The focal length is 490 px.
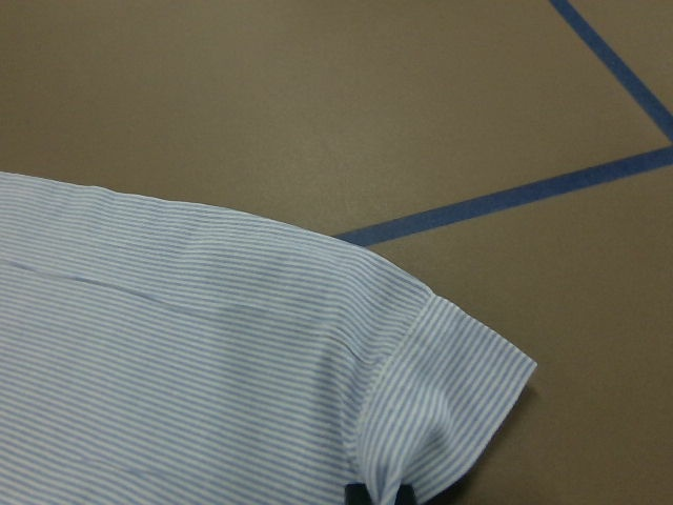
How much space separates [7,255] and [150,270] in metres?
0.081

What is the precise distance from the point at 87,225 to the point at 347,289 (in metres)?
0.143

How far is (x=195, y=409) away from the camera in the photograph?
189mm

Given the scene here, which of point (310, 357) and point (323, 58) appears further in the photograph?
point (323, 58)

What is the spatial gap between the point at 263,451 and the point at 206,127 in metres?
0.181

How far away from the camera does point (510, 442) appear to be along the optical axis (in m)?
0.169

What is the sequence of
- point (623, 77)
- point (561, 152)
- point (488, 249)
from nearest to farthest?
1. point (488, 249)
2. point (561, 152)
3. point (623, 77)

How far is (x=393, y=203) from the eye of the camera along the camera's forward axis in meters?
0.231

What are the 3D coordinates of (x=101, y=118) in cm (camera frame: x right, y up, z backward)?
(-14.3, 8.0, -29.5)

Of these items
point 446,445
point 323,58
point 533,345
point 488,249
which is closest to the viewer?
point 446,445

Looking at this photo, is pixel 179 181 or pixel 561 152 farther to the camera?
pixel 179 181

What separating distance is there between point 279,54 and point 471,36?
0.118 m

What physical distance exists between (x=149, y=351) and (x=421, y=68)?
0.209 m

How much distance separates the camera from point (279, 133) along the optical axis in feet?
0.876

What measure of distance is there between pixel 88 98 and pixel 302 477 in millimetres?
266

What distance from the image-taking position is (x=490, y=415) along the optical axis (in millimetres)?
171

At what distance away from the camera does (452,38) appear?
0.291 metres

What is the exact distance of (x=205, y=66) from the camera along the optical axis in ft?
1.012

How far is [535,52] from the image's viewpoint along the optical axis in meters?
0.274

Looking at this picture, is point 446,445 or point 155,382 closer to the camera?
point 446,445

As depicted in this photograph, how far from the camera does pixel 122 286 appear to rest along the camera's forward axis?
8.89 inches

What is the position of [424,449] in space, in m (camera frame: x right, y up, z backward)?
(0.029, -0.067, -0.163)

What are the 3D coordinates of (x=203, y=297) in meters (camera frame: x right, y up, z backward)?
(-0.060, -0.020, -0.216)
